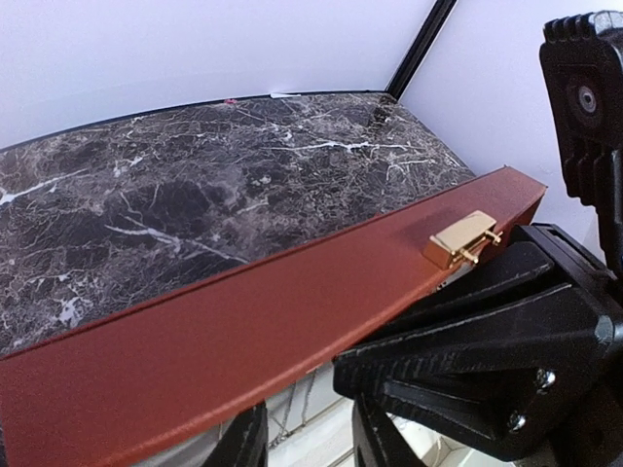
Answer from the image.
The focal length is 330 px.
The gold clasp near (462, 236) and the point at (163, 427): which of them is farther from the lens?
the gold clasp near (462, 236)
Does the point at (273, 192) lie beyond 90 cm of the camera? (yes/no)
no
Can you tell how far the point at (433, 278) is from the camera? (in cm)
about 9.8 cm
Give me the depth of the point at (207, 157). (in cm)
about 39.3 cm
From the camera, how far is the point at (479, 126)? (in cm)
about 64.8 cm
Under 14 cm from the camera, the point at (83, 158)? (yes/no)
no
